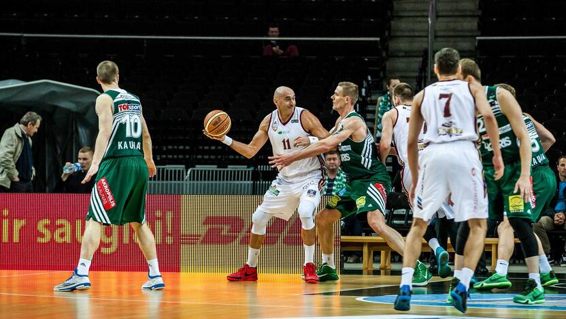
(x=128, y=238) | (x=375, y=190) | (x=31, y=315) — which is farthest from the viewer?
(x=128, y=238)

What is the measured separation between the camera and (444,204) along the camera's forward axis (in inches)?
646

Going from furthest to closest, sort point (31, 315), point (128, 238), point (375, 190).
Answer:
point (128, 238) > point (375, 190) > point (31, 315)

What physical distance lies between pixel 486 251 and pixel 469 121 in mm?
12919

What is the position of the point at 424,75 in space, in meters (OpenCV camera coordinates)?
(2.42, -1.44, 28.38)

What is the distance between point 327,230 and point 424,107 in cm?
584

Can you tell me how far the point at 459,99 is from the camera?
36.4 ft

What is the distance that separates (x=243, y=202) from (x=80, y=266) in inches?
203

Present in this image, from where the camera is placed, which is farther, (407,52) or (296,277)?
(407,52)

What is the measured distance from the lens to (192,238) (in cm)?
1957

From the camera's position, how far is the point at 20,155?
23.4 meters

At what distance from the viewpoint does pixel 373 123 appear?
31.1 meters

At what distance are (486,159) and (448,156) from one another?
2.64m

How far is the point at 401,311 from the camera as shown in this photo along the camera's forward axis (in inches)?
445

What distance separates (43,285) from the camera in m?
15.6

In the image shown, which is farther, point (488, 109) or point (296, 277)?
point (296, 277)

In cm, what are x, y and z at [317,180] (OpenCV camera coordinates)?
(35, 22, 1687)

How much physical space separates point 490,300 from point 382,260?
8.37 meters

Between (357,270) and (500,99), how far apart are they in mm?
8574

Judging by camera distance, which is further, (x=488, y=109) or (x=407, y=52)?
(x=407, y=52)

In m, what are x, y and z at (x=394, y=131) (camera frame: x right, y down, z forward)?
(1.12, -0.29, 16.79)

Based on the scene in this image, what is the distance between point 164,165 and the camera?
2719cm

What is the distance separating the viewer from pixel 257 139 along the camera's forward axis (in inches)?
678
